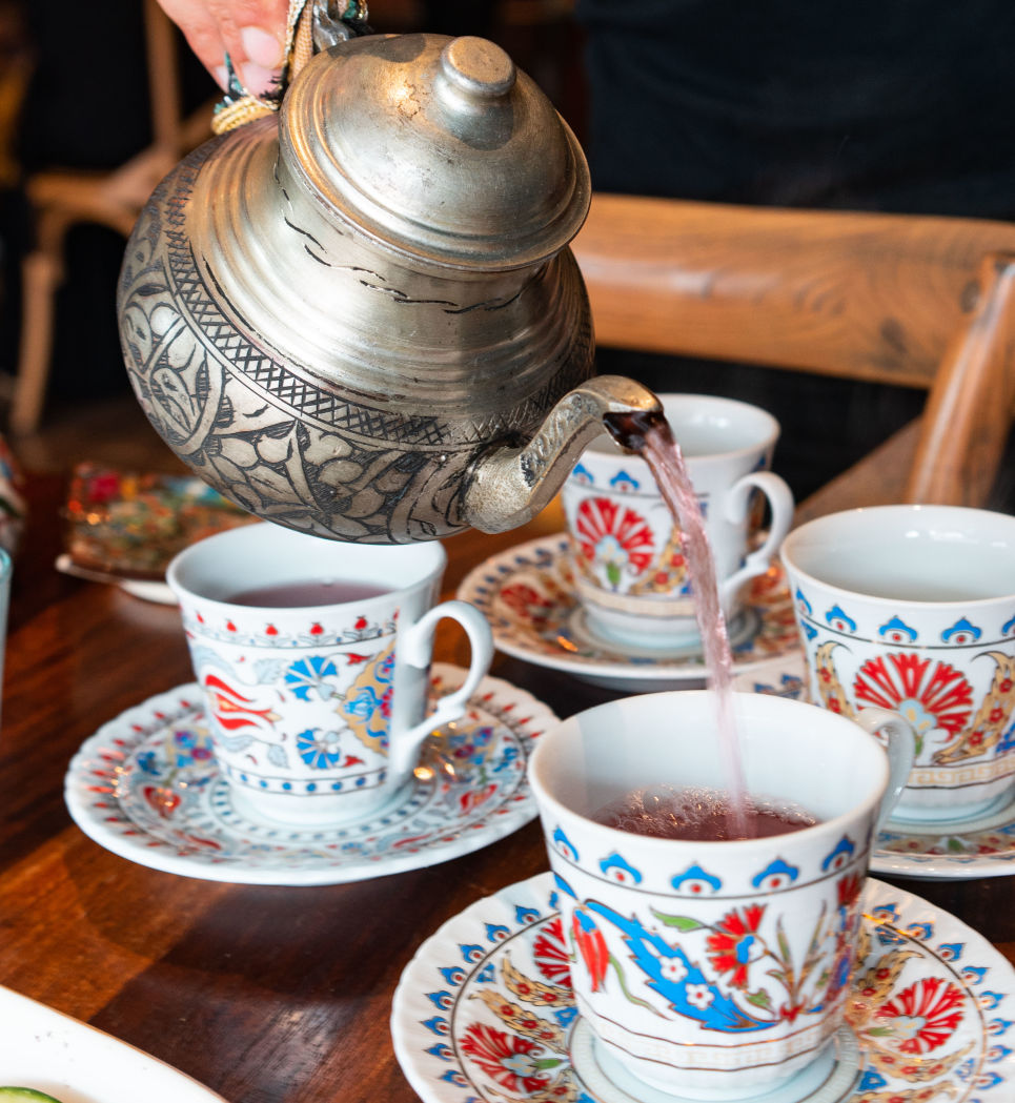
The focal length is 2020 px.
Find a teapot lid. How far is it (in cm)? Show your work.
Position in the image: (435, 149)
Opposite edges: (290, 87), (586, 212)
Size in pixels = √((586 − 290)² + (212 − 87)²) = 321 px
True size ≈ 7.9 cm
Depth = focal length × true size ÷ size in pixels = 2020 × 7.9 ÷ 321 = 49.7 cm
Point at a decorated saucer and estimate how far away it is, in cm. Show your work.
Position in the image: (223, 842)
Opposite edges: (67, 807), (527, 787)
Size in pixels = √((527 − 67)² + (807 − 787)²) = 460 px
True size ≈ 14.1 cm
Depth = focal length × true size ÷ size in pixels = 2020 × 14.1 ÷ 460 = 61.9 cm
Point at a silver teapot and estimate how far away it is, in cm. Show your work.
Position in the image: (378, 299)
Opposite edges: (307, 528), (457, 39)
Size in pixels = √((457 − 307)² + (528 − 39)²) = 511 px
True size ≈ 13.1 cm
Depth = focal length × true size ÷ size in pixels = 2020 × 13.1 ÷ 511 = 51.8 cm
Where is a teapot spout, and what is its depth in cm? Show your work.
Position in the image: (549, 452)
Opposite edges: (466, 521), (633, 382)
Size in pixels = √((633 − 466)² + (521 − 382)²) = 217 px
True size ≈ 5.5 cm
Depth = focal length × true size ÷ size in pixels = 2020 × 5.5 ÷ 217 = 51.2 cm
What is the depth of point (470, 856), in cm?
58.6
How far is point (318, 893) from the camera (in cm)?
57.0
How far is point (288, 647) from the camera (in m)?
0.594
